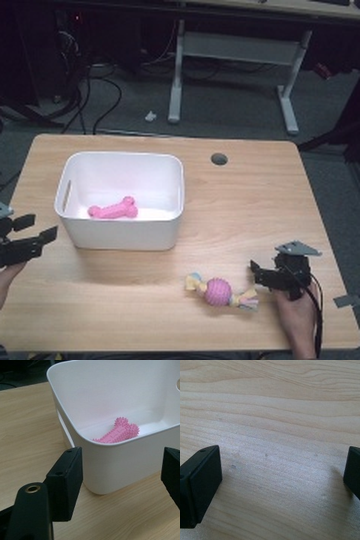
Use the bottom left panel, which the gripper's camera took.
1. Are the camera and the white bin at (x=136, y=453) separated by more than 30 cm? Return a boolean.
false
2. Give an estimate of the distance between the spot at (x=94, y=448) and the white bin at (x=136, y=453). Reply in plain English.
It's about 5.6 cm.
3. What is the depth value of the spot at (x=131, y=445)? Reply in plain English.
Maybe 16.9 cm.
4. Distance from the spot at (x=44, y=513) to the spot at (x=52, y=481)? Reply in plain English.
Just about 1.9 cm.
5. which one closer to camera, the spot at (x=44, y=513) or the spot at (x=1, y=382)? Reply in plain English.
It's the spot at (x=44, y=513).
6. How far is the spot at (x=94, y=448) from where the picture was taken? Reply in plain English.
That's 16.5 cm.
